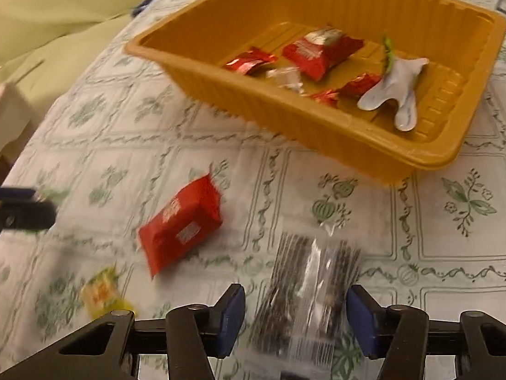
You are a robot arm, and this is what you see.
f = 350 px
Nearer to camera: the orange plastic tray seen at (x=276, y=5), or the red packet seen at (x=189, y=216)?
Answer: The red packet.
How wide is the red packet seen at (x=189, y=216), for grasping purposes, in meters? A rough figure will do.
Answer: Approximately 0.03 meters.
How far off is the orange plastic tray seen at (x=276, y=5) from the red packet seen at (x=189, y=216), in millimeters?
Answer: Approximately 286 millimeters.
